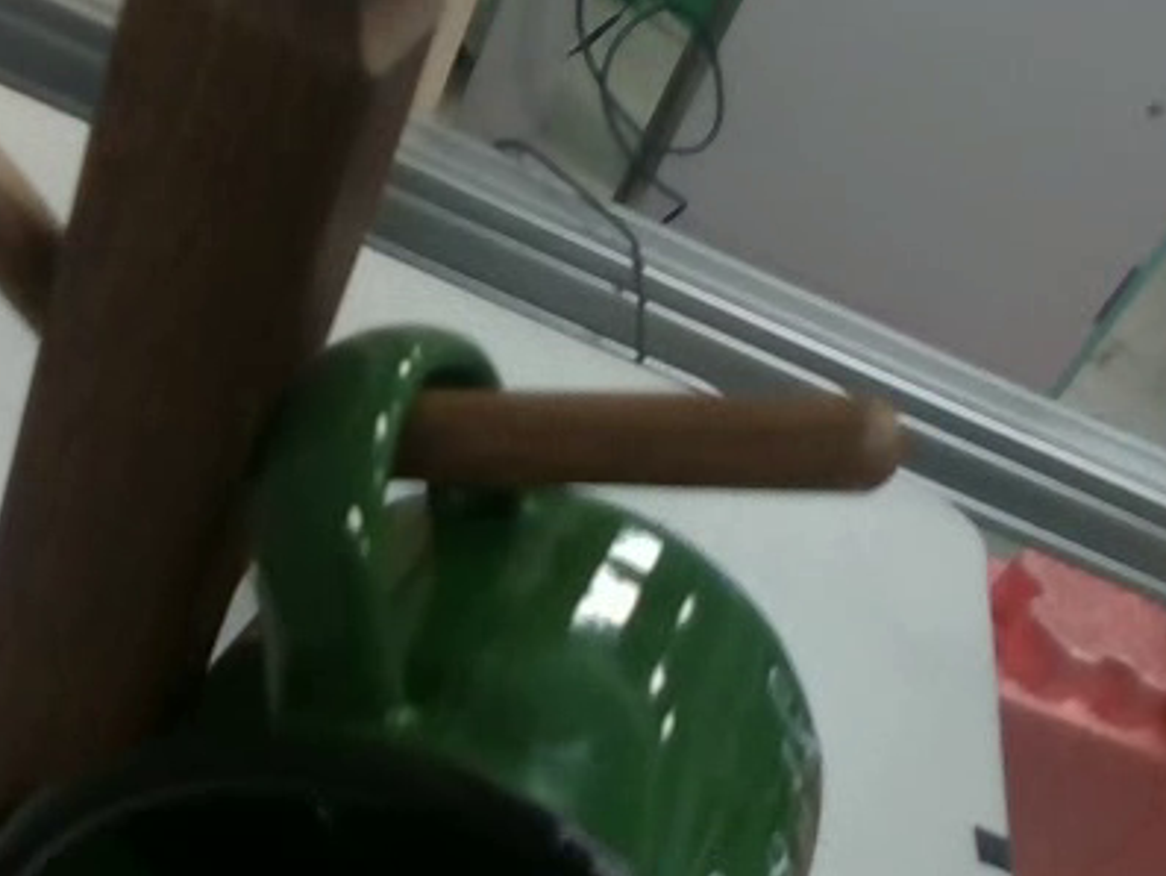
Need to know how long the peg is before moving on.
a. 2.2cm
b. 4.8cm
c. 10.4cm
b
What's the distance between the peg at column 659, row 433 and the post at column 207, row 316?
a. 9.6cm
b. 4.5cm
b
